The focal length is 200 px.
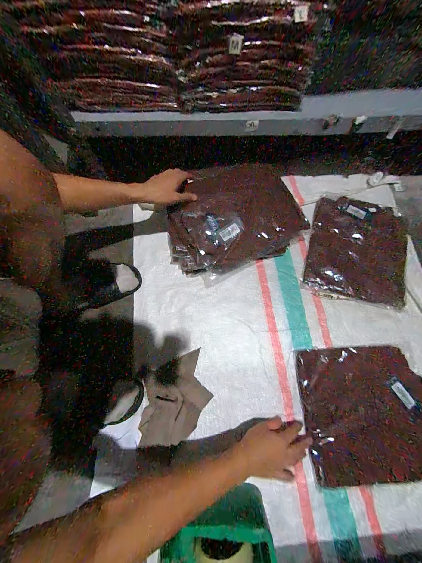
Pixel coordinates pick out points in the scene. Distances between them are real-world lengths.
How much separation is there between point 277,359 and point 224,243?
0.318 meters

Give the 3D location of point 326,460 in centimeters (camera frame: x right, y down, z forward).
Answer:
(24.2, 37.5, 42.2)

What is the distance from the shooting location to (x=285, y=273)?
0.567 metres

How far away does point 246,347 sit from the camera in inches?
19.96

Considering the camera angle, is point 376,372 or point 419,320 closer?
point 376,372

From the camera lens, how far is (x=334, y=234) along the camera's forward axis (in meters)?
0.582

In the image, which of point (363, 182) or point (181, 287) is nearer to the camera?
point (181, 287)

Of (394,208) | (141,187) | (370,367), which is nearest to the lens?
(141,187)

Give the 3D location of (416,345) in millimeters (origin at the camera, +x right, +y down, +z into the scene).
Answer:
(520, 163, 511)

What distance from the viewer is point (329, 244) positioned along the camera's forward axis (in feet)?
1.879

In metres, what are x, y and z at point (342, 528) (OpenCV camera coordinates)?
(0.252, 0.473, 0.385)

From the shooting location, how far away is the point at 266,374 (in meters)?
0.489

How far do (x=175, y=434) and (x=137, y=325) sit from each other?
25.9 cm

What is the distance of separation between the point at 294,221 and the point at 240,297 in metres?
0.258

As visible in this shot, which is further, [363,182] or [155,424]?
[363,182]

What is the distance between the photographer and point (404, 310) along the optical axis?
20.92 inches

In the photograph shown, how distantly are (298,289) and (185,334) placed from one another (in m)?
0.330

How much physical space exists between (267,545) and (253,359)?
28.5 cm

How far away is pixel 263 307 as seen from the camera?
54.0 centimetres

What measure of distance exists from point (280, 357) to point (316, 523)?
30.2 cm

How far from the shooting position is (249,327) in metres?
0.523

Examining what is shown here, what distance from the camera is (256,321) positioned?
20.78 inches

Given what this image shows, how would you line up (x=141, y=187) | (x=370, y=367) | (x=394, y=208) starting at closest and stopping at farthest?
1. (x=141, y=187)
2. (x=370, y=367)
3. (x=394, y=208)
